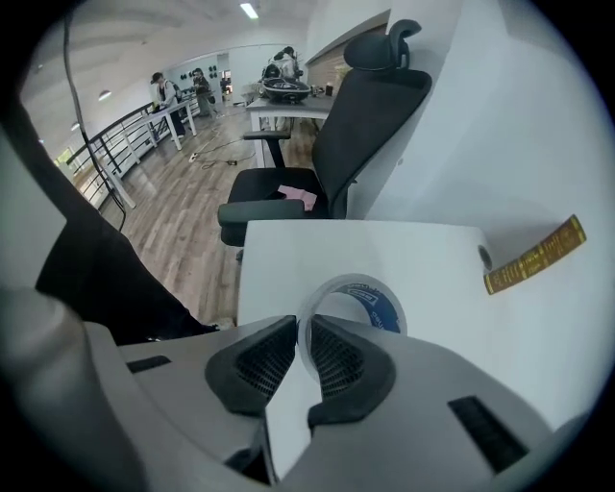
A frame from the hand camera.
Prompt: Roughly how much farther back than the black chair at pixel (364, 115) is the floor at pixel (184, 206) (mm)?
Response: about 828 mm

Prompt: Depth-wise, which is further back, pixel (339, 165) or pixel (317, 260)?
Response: pixel (339, 165)

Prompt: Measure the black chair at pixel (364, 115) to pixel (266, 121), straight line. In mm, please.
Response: about 3110 mm

